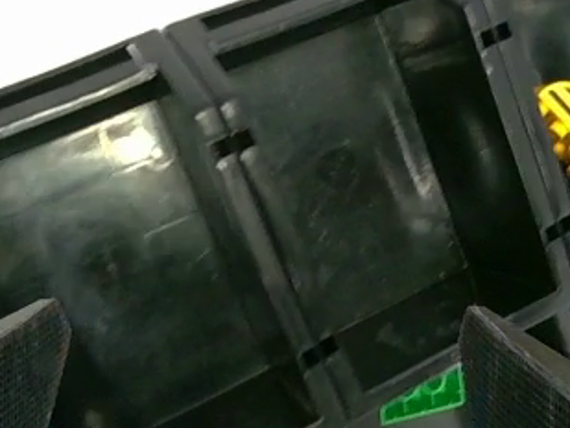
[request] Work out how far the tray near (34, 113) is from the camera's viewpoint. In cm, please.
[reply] 28.7
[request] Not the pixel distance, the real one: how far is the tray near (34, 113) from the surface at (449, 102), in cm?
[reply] 18.6
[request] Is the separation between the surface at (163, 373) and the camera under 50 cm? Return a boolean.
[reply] true
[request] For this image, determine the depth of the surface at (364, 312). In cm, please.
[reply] 37.8
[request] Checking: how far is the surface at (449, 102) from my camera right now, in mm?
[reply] 343
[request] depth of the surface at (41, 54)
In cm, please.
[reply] 32.6
